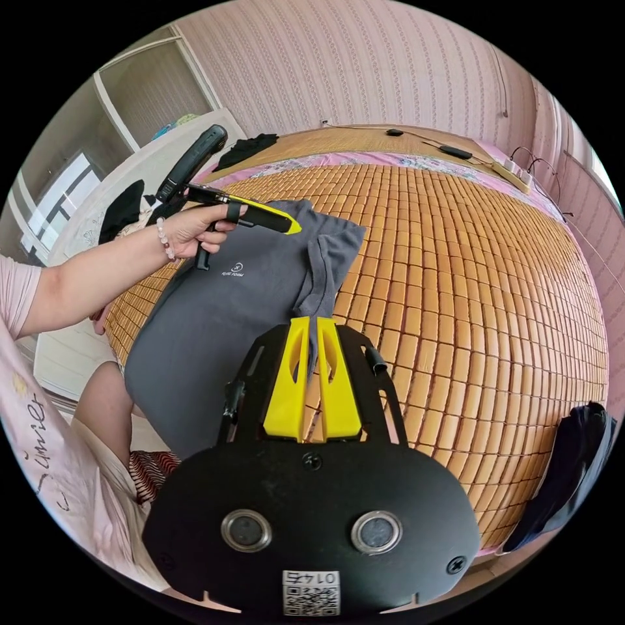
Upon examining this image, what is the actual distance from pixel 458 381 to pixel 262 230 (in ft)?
1.41

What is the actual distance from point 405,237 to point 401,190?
0.18 metres

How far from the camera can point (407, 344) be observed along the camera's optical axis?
0.627 ft

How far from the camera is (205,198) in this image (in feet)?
0.61

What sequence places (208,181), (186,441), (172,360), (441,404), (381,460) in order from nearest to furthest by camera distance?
(381,460)
(441,404)
(186,441)
(172,360)
(208,181)

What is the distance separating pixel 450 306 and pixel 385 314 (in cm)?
9.0

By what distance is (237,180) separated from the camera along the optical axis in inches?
25.17

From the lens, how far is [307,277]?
0.882 feet

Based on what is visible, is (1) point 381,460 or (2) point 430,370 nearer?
(1) point 381,460

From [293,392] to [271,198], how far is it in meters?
0.52

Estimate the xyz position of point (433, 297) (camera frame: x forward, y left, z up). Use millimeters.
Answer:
(207, -157, 27)

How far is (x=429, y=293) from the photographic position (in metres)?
0.21

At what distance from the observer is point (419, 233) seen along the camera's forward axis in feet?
0.86

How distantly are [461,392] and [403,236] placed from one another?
0.811ft

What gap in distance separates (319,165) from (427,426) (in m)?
0.73

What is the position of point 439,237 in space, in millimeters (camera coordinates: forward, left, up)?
(250, -214, 138)

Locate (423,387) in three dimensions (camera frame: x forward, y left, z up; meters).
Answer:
(0.167, -0.117, -0.074)

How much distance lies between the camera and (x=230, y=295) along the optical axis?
0.29 m

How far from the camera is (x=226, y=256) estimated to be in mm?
354

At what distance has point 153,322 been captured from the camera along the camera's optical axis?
1.074 feet

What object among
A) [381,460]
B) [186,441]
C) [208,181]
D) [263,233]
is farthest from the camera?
[208,181]

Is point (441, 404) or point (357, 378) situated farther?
point (441, 404)

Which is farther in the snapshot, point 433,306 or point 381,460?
point 433,306
